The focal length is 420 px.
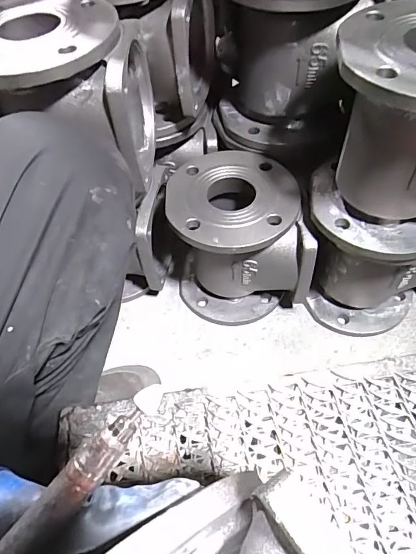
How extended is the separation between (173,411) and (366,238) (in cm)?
28.1

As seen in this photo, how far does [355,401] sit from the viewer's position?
15.00 inches

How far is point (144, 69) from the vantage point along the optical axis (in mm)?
508

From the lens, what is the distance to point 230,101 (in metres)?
0.63

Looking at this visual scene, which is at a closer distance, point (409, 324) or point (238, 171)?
point (238, 171)

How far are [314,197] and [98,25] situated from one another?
0.30m

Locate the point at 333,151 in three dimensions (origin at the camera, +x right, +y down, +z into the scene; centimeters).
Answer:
(15.9, -15.9, 53.3)

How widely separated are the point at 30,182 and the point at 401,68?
30.2 cm

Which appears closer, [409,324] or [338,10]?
[338,10]

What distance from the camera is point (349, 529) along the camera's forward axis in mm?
321

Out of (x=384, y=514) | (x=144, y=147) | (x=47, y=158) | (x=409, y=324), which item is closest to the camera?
(x=47, y=158)

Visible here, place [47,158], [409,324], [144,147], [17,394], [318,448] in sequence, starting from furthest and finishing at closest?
[409,324] → [144,147] → [318,448] → [17,394] → [47,158]

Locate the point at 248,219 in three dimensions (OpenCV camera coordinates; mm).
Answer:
(50, -71, 523)

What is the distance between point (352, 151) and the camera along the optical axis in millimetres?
445

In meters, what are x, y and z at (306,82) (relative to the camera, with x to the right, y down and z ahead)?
(0.125, -0.247, 0.532)

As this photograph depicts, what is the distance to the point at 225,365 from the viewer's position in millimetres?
620

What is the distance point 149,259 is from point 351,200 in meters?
0.29

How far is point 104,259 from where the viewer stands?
286 mm

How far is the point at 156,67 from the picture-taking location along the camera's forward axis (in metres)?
0.55

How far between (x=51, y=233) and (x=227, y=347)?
421 mm

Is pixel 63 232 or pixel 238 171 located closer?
pixel 63 232

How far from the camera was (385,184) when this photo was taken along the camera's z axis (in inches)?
16.89

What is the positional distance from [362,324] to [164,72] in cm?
45.3
